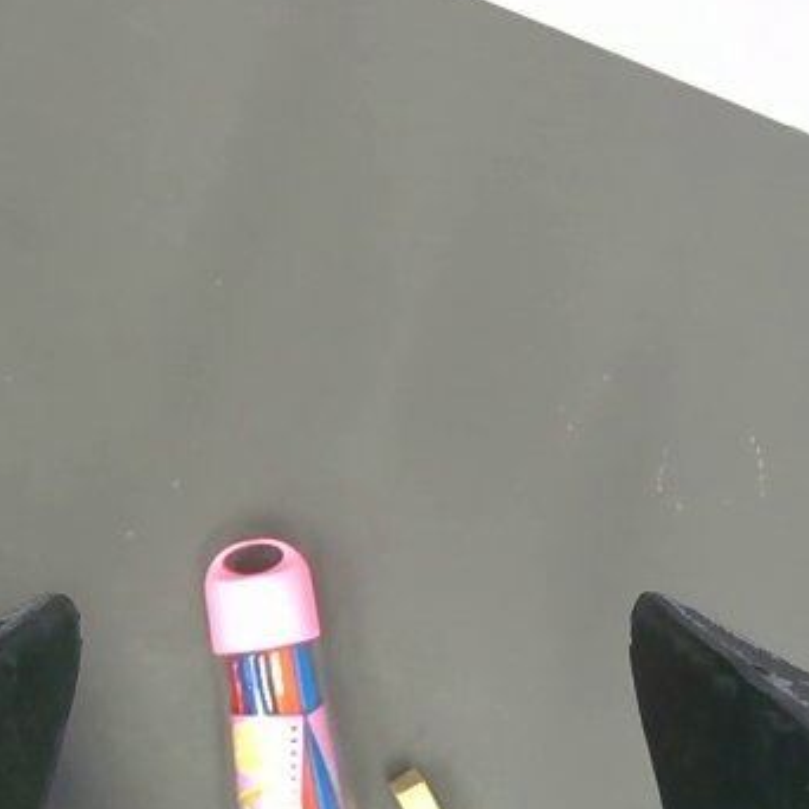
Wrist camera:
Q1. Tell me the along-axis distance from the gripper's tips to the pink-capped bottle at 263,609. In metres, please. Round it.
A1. Around 0.11 m.

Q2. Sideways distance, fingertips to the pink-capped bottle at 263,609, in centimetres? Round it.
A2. Left 4 cm.

